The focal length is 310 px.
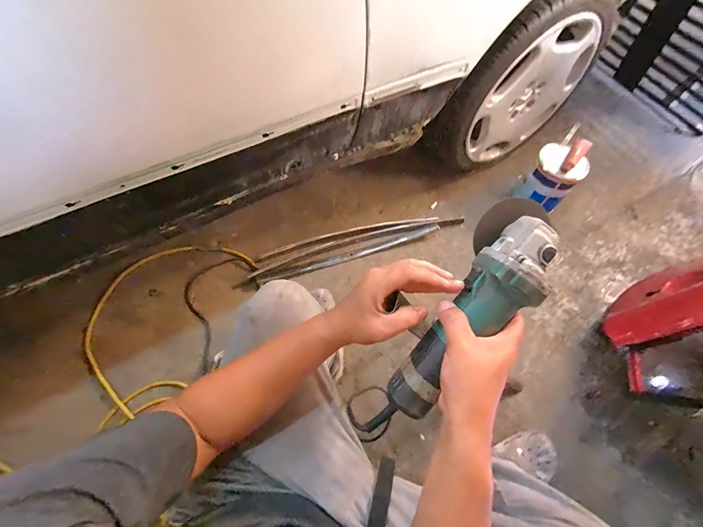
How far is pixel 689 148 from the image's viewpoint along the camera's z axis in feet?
4.501

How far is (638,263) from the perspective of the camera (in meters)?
1.135

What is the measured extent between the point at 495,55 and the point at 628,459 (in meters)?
1.165

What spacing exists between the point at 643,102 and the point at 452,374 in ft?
6.304

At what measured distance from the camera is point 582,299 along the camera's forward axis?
3.554 ft

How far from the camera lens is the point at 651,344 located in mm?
866

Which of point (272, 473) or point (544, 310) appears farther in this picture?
point (544, 310)

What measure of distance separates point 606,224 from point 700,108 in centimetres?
84.1

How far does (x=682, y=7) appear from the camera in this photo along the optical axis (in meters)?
1.151

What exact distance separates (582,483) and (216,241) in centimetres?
136.9

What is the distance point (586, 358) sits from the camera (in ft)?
3.202

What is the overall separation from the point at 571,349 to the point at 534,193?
0.588 meters

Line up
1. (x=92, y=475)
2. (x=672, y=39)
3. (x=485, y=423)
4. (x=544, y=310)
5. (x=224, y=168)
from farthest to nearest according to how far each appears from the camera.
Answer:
(x=672, y=39) → (x=544, y=310) → (x=224, y=168) → (x=485, y=423) → (x=92, y=475)

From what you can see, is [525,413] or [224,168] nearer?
[224,168]

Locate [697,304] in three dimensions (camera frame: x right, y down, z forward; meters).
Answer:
(0.931, 0.109, 0.829)

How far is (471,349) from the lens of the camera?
1.008ft

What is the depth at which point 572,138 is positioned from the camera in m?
1.094

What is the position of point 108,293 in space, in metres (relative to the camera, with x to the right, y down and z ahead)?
(-0.823, 0.102, 1.044)

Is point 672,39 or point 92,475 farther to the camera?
point 672,39

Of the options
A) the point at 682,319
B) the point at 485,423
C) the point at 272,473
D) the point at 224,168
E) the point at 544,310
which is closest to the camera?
the point at 485,423

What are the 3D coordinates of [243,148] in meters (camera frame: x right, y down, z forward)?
(-0.239, -0.254, 0.684)

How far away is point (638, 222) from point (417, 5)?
1.177 m

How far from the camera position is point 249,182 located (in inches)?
31.03
